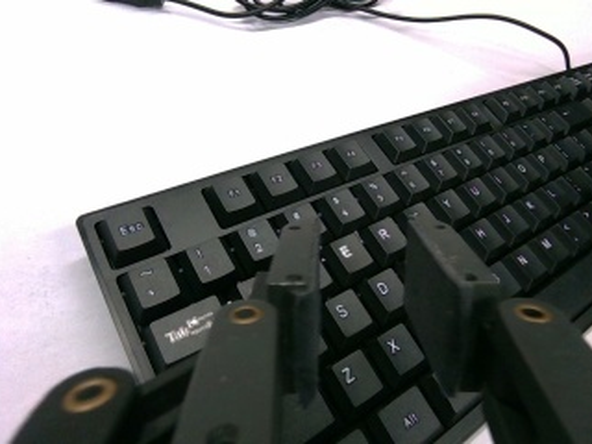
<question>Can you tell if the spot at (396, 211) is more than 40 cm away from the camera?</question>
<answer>no</answer>
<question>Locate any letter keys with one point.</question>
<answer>(494, 185)</answer>
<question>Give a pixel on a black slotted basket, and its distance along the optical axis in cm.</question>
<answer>can't see any black slotted basket</answer>
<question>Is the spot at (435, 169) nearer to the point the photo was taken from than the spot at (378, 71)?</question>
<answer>yes</answer>
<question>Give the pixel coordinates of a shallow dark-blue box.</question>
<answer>not visible</answer>
